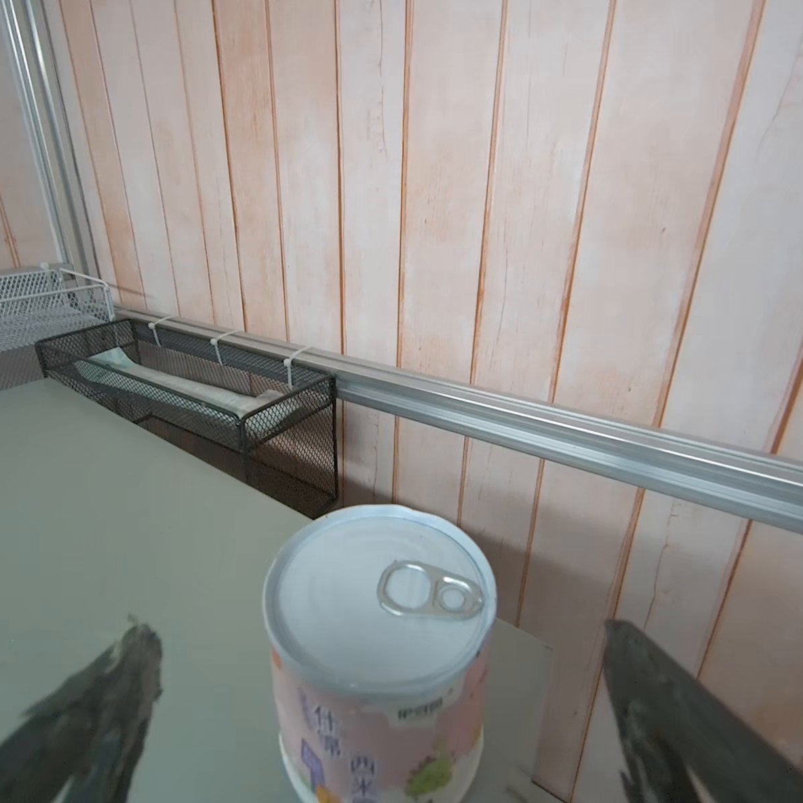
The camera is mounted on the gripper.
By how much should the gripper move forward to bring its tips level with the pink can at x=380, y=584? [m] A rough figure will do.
0.05 m

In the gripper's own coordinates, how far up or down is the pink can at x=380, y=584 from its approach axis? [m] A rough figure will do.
down: 0.03 m

